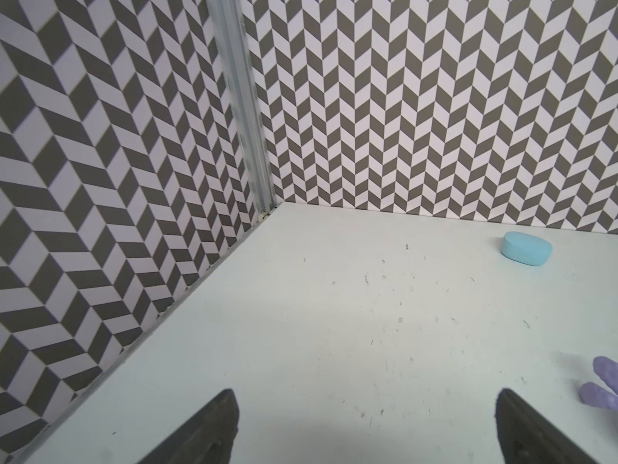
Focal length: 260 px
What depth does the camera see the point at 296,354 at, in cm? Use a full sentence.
Measured from the camera, the point at 296,354 is 24.2 centimeters away.
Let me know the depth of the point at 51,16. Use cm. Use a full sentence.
The point at 51,16 appears at a camera distance of 26.5 centimeters.
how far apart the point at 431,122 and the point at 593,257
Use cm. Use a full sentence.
distance from the point at 431,122 to the point at 593,257 is roughly 29.7 centimeters
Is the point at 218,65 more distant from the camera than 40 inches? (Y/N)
N
